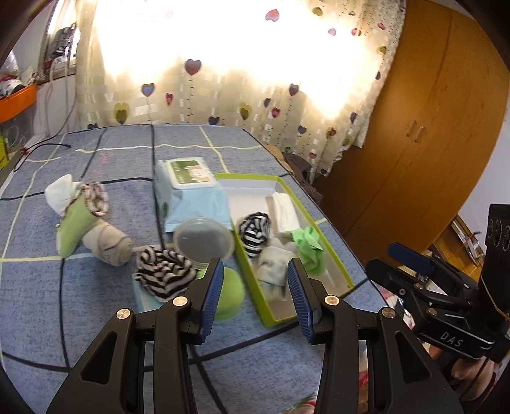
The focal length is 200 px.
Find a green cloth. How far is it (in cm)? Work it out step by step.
Pixel: (308, 245)
Edges: (302, 228), (317, 276)
Apparent size = sqrt((317 - 302)^2 + (276 - 228)^2) = 50 px
Real size ≈ 8.1 cm
Depth = focal length * real size / apparent size = 200 * 8.1 / 50 = 32.4 cm
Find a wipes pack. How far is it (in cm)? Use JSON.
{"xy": [191, 188], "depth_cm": 25.6}
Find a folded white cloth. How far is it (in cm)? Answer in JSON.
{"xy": [285, 209], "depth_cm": 36.8}
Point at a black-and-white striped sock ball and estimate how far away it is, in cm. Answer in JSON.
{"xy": [255, 231], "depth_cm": 30.3}
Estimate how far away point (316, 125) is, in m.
0.90
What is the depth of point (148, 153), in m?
0.41
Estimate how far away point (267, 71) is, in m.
0.61
